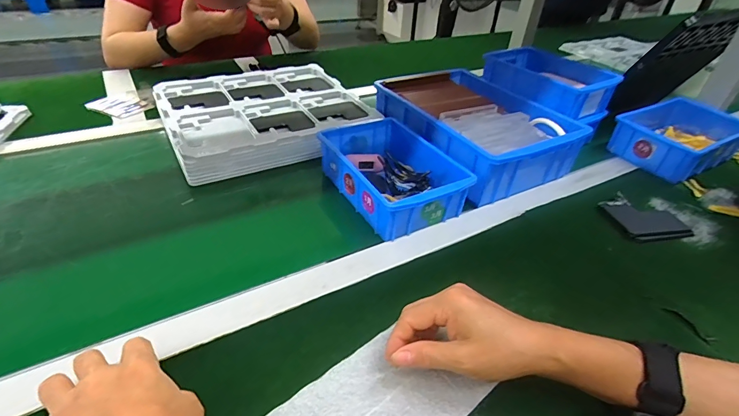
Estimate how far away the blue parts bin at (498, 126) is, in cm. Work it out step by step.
Opposite edges: (374, 82), (569, 172)
Physical span: about 34.5 cm
Span in pixels = sqrt((569 - 374)^2 + (172 - 82)^2) = 215 px
Focal length: about 390 px
Distance = focal length * physical span / span in pixels = 390 * 34.5 / 215 = 62.6 cm
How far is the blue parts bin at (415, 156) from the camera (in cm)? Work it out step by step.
Opposite edges: (321, 131), (446, 220)
Physical span: about 20.8 cm
Span in pixels = sqrt((446 - 321)^2 + (220 - 131)^2) = 153 px
Distance = focal length * physical span / span in pixels = 390 * 20.8 / 153 = 53.0 cm
